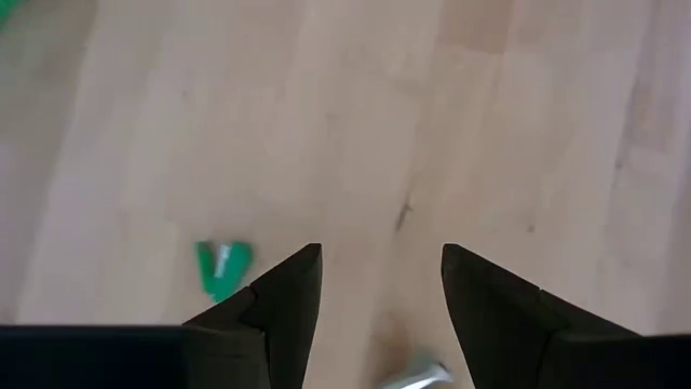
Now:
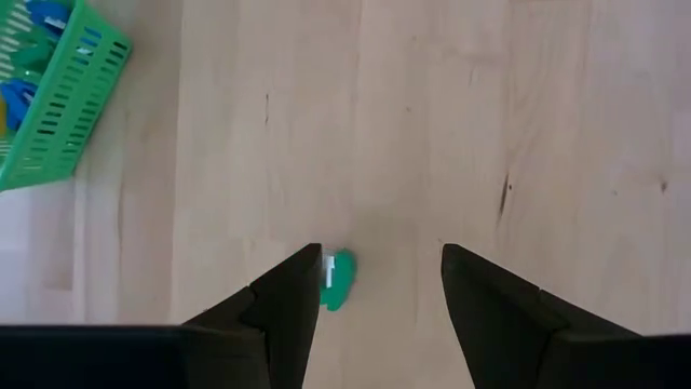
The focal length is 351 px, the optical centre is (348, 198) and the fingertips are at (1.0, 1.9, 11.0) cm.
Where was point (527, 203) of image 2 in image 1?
[422, 225]
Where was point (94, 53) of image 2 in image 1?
out of view
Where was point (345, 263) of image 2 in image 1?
[241, 254]
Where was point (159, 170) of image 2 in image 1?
[45, 122]
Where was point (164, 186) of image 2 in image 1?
[49, 142]
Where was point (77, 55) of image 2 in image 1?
out of view
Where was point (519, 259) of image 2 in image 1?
[406, 274]
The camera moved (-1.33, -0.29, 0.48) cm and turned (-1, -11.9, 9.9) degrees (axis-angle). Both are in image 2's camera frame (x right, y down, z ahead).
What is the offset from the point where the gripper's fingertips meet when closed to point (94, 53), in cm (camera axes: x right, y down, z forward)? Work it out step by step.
Match in image 1: out of view, so can't triangulate
Depth ≈ 24.6 cm
Right of the camera ≈ -18.1 cm
Down from the camera ≈ -10.3 cm
From the fingertips = (right, down, depth) - fingertips = (-18.1, -10.3, 24.6) - (1.0, 1.9, 11.0) = (-19.1, -12.2, 13.6) cm
Would closing now pinch that exact spot? no
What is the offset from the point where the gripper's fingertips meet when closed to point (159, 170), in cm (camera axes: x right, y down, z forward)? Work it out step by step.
Match in image 1: (45, 122)
Lens distortion: small, but the shift is too small to rely on once the turn is undone
Depth ≈ 27.8 cm
Right of the camera ≈ -15.2 cm
Down from the camera ≈ -2.3 cm
From the fingertips = (right, down, depth) - fingertips = (-15.2, -2.3, 27.8) - (1.0, 1.9, 11.0) = (-16.2, -4.2, 16.8) cm
Would closing now pinch that exact spot? no
